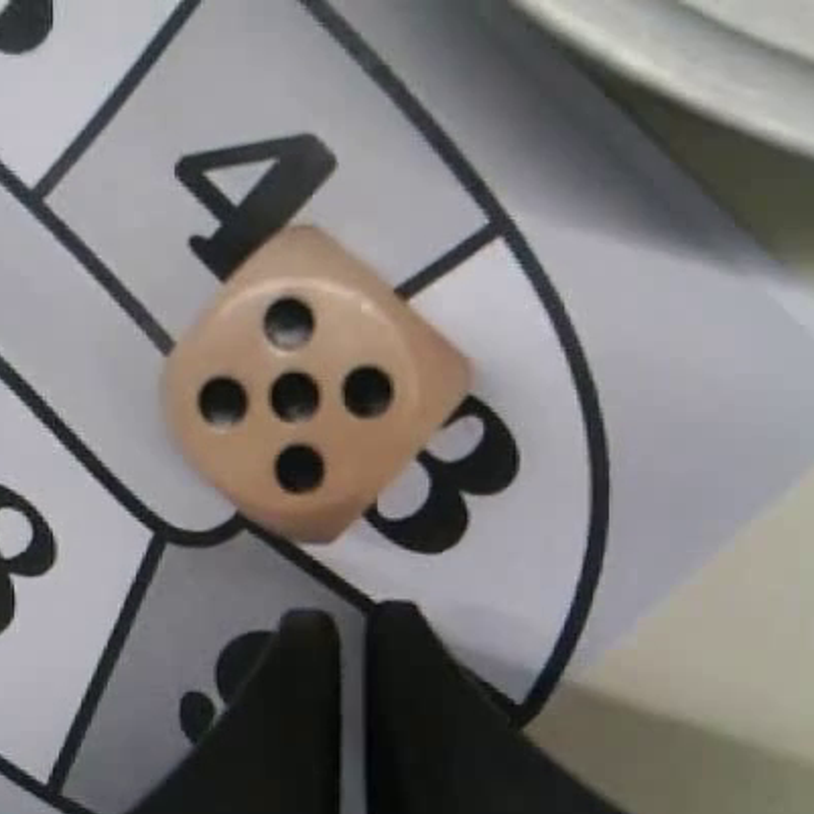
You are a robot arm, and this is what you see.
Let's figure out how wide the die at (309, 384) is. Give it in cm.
2.8 cm
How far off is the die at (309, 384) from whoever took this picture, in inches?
4.3 in
